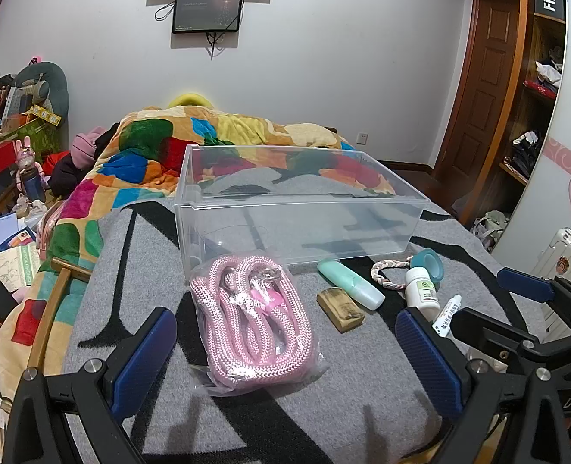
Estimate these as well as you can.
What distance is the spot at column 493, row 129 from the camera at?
Depth: 57.9 in.
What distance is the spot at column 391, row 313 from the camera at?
Depth: 8.5 in.
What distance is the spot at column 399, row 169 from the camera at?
Depth: 89.0 in.
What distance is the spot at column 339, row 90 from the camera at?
Depth: 66.5 in.
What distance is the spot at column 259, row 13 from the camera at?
Depth: 47.8 in.
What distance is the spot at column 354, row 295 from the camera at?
Depth: 8.8 in.
